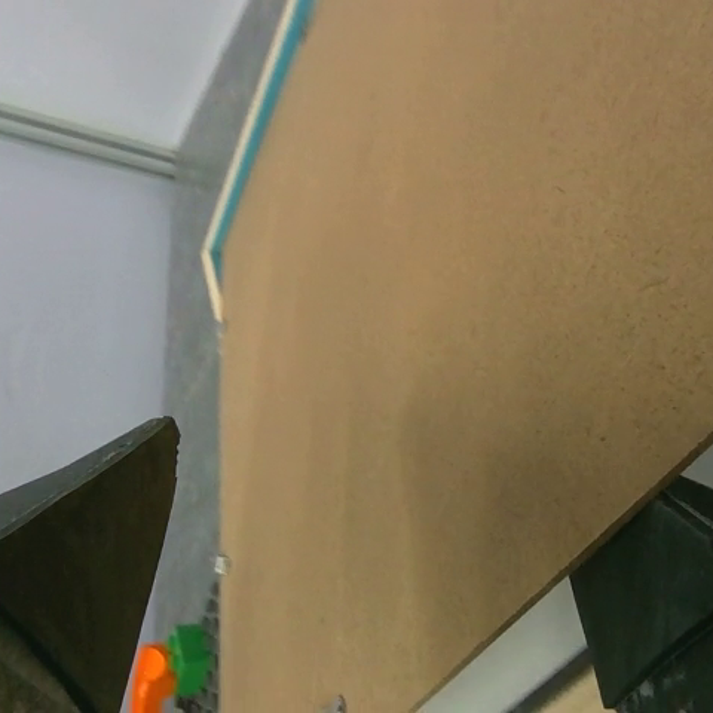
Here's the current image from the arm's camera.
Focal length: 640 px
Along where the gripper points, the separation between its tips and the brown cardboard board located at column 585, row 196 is 25 millimetres.
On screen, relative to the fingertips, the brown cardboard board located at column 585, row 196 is higher.
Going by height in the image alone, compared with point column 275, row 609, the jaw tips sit higher.
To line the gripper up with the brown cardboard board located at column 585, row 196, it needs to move 46 millimetres right.
